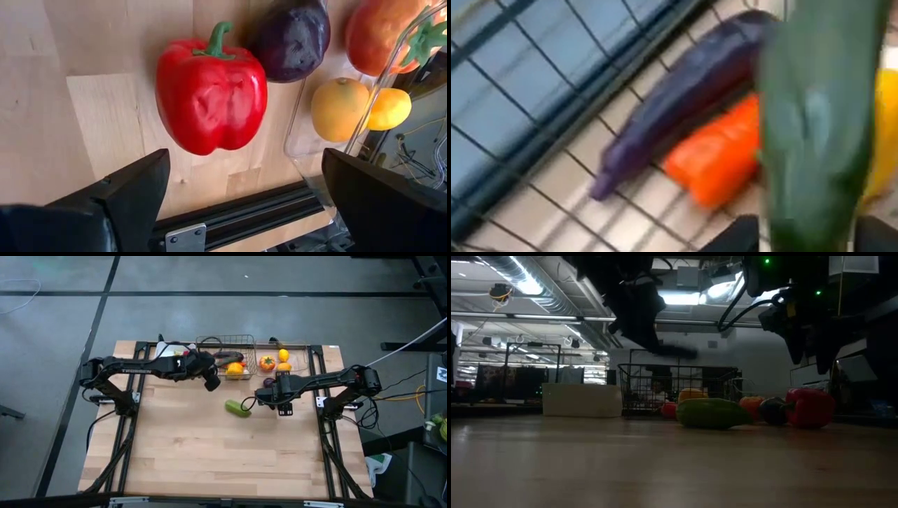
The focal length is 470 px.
<question>Need the camera-distance difference: the carrot @ (x=719, y=155) minus the spot at pixel (x=738, y=229). Spell it out.</question>
<answer>One hundred seventy-six millimetres</answer>
<question>The spot at pixel (x=697, y=0) and the spot at pixel (x=722, y=64): which is further from the camera?</question>
<answer>The spot at pixel (x=697, y=0)</answer>
<question>which one closer to camera, the spot at pixel (x=647, y=25) or the dark eggplant @ (x=680, y=90)?</question>
<answer>The dark eggplant @ (x=680, y=90)</answer>
<question>Quick check: how far is the spot at pixel (x=738, y=229) from the dark eggplant @ (x=680, y=90)? Spell it out.</question>
<answer>Two hundred five millimetres</answer>
<question>Compute the norm of the vector from the carrot @ (x=719, y=155) to the spot at pixel (x=722, y=64). Spell it out.</question>
<answer>Sixty-one millimetres</answer>
